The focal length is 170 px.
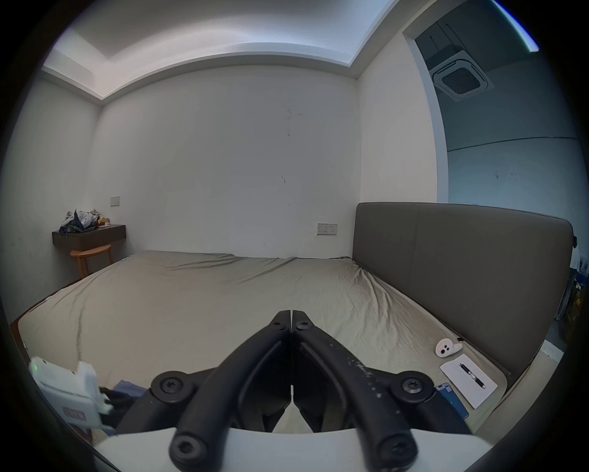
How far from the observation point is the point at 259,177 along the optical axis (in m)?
1.33

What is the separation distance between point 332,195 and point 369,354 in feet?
4.03

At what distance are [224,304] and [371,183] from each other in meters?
1.31

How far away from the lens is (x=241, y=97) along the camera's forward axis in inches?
46.33

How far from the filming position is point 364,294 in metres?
0.86

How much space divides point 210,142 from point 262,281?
119.6 cm

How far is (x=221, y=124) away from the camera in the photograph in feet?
3.94

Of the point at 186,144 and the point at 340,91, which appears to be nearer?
the point at 186,144

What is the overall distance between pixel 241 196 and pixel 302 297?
3.048ft

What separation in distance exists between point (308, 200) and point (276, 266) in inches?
23.25

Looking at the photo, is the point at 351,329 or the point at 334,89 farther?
the point at 334,89

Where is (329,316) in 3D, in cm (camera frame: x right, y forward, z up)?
(14.5, 65.9, -33.0)

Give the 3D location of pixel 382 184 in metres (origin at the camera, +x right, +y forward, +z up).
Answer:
(0.637, 1.128, 0.380)

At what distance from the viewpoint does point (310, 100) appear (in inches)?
49.64

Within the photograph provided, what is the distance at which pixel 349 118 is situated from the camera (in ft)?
4.36

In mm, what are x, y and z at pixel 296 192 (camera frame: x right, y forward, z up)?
(14, 1390, 356)

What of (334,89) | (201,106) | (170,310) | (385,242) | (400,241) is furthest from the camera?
(334,89)

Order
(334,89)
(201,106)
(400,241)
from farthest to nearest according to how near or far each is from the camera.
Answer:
(334,89)
(201,106)
(400,241)

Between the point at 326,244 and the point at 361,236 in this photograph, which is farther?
the point at 326,244

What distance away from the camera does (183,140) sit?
1172 mm

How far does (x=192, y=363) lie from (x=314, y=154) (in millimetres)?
1520

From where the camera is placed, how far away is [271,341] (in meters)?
0.07

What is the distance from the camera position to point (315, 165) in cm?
137.0
